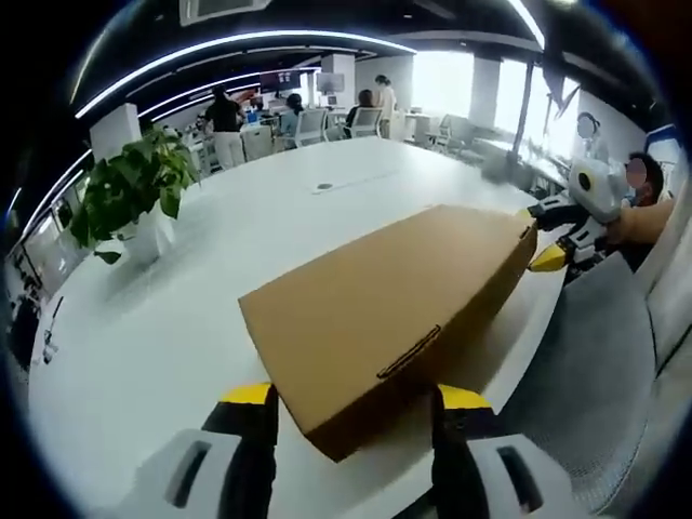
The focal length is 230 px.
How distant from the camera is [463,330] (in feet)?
0.42

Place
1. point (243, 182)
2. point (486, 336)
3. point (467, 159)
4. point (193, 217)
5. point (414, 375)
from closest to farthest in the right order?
point (414, 375), point (486, 336), point (193, 217), point (243, 182), point (467, 159)

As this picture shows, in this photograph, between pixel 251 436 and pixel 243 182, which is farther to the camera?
pixel 243 182

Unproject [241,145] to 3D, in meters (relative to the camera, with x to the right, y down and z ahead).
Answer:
(-1.363, -1.621, 2.088)

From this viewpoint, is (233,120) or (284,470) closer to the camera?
(284,470)

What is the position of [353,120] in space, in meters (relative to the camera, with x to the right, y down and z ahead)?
(-0.049, -2.095, 2.412)

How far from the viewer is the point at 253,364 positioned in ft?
0.79

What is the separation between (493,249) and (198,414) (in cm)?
35.5

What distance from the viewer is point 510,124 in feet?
8.61

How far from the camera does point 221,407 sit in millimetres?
76

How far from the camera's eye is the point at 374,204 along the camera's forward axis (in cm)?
50.5

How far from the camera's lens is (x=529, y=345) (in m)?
0.25

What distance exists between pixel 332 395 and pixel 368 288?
0.08m

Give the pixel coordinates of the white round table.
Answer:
[162, 357]

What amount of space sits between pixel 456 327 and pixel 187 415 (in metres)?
0.30

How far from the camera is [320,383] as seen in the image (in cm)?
9.9

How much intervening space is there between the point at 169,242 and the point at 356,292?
1.774 feet

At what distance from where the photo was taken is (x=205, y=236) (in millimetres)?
439
